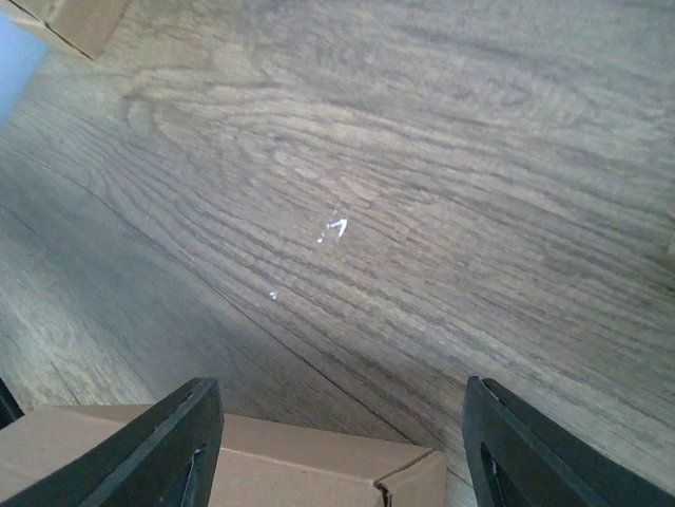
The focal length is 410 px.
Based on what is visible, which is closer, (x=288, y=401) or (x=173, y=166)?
(x=288, y=401)

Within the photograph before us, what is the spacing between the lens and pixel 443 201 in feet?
0.786

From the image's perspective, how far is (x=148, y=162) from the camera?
1.197 ft

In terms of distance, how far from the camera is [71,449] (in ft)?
0.550

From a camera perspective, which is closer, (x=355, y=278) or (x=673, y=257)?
(x=673, y=257)

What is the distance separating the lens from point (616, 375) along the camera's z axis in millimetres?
183

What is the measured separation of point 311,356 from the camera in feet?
0.815

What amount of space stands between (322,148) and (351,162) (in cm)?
2.7

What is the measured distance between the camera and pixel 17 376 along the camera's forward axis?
363mm

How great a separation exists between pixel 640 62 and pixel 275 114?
0.229 metres

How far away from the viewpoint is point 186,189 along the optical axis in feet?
1.099

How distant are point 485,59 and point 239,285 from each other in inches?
8.49

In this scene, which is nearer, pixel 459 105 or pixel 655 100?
pixel 655 100

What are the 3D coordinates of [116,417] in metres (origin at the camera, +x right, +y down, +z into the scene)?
(-0.099, 0.075, 0.185)

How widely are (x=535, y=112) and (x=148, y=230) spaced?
0.973ft

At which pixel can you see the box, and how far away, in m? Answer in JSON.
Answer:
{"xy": [264, 465], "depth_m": 0.143}

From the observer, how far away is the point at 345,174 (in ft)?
0.896

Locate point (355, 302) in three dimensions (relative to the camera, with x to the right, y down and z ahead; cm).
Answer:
(1.2, 2.9, 24.6)
